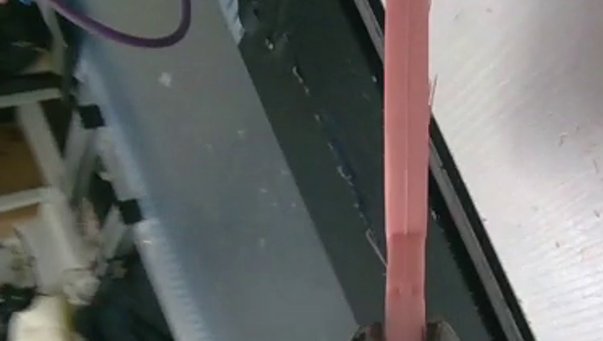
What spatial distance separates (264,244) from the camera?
0.58m

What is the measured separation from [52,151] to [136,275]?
6.170 feet

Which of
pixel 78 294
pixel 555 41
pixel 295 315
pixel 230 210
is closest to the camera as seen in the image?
pixel 555 41

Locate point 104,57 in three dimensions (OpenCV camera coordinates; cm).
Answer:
(-20.9, -12.0, 80.6)

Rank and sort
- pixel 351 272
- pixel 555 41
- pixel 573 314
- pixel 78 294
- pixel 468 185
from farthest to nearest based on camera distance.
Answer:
1. pixel 78 294
2. pixel 351 272
3. pixel 468 185
4. pixel 573 314
5. pixel 555 41

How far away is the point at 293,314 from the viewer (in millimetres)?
571

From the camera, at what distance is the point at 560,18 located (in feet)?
0.92

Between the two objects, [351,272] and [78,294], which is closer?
[351,272]

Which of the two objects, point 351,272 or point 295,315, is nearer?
point 351,272

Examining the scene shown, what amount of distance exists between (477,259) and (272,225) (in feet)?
0.73

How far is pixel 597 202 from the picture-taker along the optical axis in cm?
28.2

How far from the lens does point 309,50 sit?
1.474 ft

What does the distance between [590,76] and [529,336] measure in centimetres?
15.0

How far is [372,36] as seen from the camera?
0.41m

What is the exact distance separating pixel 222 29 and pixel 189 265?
0.30 meters

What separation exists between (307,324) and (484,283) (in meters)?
0.21

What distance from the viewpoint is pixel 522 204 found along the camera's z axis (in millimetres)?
321

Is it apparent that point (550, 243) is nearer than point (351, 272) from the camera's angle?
Yes

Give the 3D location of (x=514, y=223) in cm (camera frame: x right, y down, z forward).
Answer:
(10.3, 2.5, 32.8)

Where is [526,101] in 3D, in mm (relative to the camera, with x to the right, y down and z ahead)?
(100, -32, 305)

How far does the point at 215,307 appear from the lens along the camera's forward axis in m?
0.73

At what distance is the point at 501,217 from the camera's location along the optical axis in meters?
0.33

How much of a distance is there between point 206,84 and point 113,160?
0.33 metres
